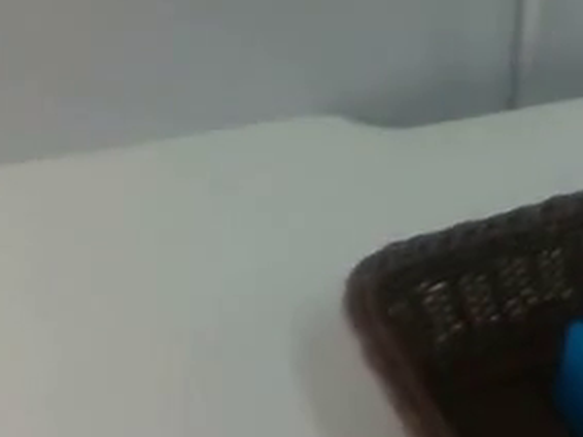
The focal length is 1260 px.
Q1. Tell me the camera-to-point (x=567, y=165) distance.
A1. 74.5 centimetres from the camera.

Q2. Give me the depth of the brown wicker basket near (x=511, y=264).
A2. It's about 61.3 centimetres away.

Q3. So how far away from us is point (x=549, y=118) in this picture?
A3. That's 77.9 centimetres.

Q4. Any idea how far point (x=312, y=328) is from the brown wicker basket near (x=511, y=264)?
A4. Best guess: 11.1 centimetres.

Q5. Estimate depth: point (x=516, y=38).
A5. Somewhere near 78.8 centimetres.

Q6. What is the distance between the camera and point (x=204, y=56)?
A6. Depth: 74.4 centimetres.

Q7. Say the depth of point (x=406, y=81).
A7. Roughly 79.0 centimetres from the viewpoint.

